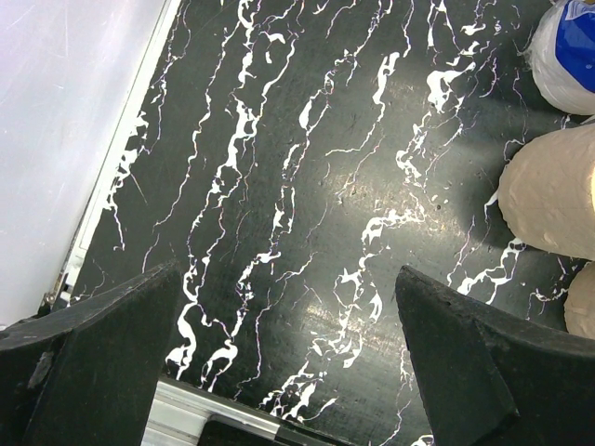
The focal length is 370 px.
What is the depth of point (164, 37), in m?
0.341
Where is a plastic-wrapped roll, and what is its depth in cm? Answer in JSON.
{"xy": [561, 51], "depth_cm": 28.6}
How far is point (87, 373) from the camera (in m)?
0.083
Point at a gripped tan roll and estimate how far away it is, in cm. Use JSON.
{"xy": [546, 183], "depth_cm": 28.3}
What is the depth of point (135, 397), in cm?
10.8
